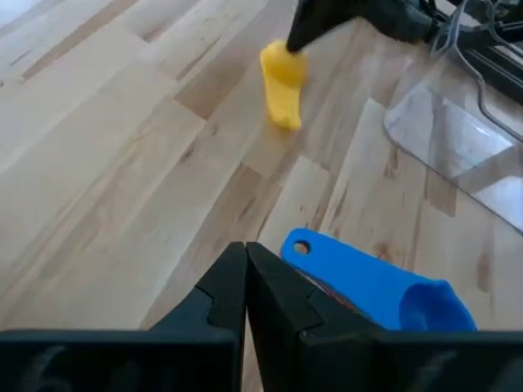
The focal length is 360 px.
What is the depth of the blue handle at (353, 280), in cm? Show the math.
True span ≈ 13.2 cm
Endpoints: (282, 254), (476, 327)
Span in pixels = √((476 - 282)² + (327 - 254)²) = 207 px
Depth = focal length × true span / span in pixels = 360 × 13.2 / 207 = 23.0 cm
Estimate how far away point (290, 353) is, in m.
0.064
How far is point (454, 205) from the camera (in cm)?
38.1
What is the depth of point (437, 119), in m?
0.450
